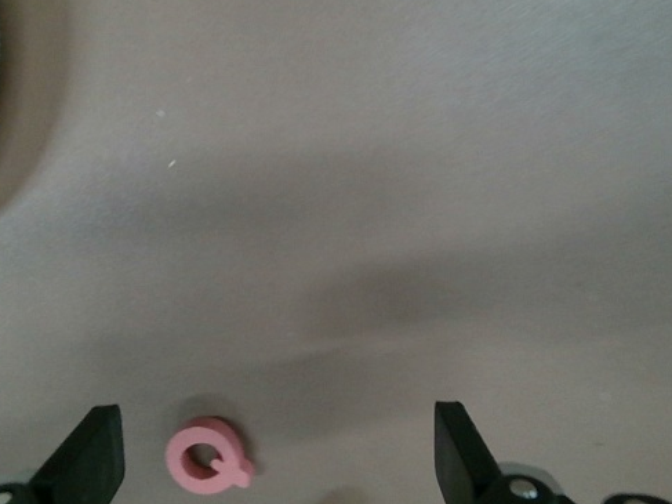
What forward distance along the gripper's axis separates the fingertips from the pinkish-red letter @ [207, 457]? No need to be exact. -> Estimated 7 centimetres.
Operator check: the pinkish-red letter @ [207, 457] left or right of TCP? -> Left!
